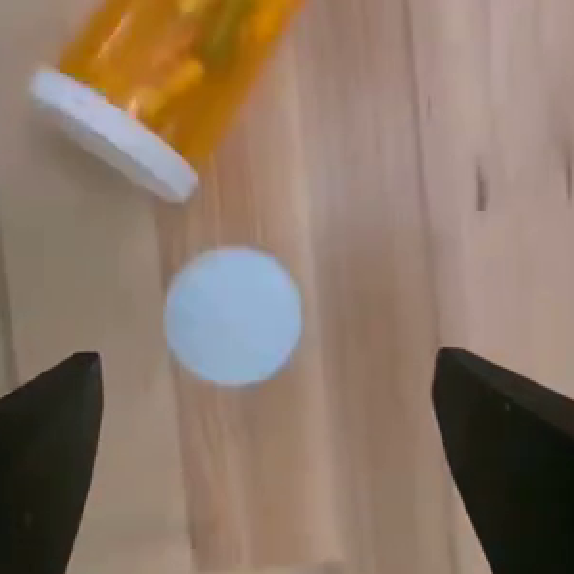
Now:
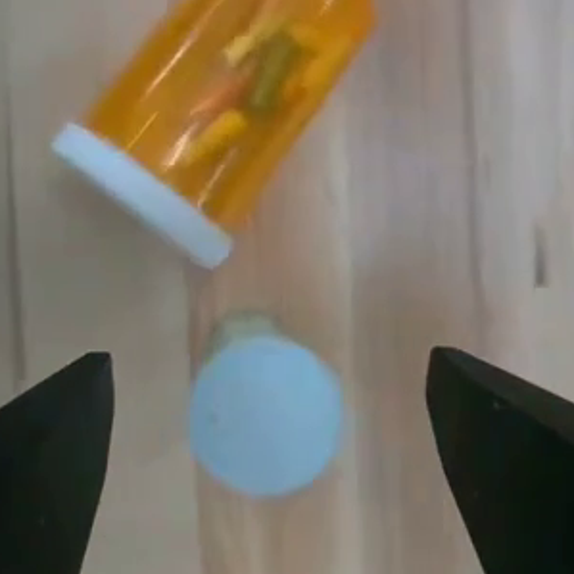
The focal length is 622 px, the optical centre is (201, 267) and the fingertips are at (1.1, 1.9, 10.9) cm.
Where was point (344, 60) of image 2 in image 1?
[292, 6]
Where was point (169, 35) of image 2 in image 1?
out of view
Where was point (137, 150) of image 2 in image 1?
[105, 89]
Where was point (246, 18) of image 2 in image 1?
out of view
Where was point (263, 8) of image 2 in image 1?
out of view
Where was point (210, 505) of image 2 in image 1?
[188, 421]
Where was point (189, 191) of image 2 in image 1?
[156, 126]
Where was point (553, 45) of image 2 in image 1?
out of view
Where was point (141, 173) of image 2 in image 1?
[111, 109]
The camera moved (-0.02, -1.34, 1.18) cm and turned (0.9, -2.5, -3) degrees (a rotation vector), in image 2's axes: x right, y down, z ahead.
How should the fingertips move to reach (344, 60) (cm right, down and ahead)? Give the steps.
Same point in image 1: (292, 6)
Lens distortion: small
Without the rotation = (292, 6) rotated by (-0.9, 2.5, 3) degrees = (333, 21)
Disparity in y = 21 - 60 = -39 px
Pixels from centre = 21 - 267 = -246 px
Depth = (focal length · move down - pixels from centre · move ahead) / disparity = (622 · (-1.34) - (-246) · 1.18) / (-39) = (-833.48 - (-290.28)) / (-39) = -543.2 / (-39) = 13.9 cm
Right of the camera = (x - centre x) · depth / focal length = (344 - 201) · 13.9 / 622 = 3.2 cm
Down from the camera = (y - centre y) · depth / focal length = (60 - 267) · 13.9 / 622 = -4.6 cm
Offset = (right, down, depth) - fingertips = (3.2, -4.6, 13.9) - (1.1, 1.9, 10.9) = (2.1, -6.5, 3.0) cm
Between the fingers? no
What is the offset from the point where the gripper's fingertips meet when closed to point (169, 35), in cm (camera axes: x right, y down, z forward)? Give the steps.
Same point in image 1: out of view, so can't triangulate
Depth by eye ≈ 13.1 cm
Right of the camera = (x - centre x) · depth / focal length = (169 - 201) · 13.1 / 622 = -0.7 cm
Down from the camera = (y - centre y) · depth / focal length = (35 - 267) · 13.1 / 622 = -4.9 cm
Offset = (right, down, depth) - fingertips = (-0.7, -4.9, 13.1) - (1.1, 1.9, 10.9) = (-1.8, -6.8, 2.2) cm
Between the fingers? no
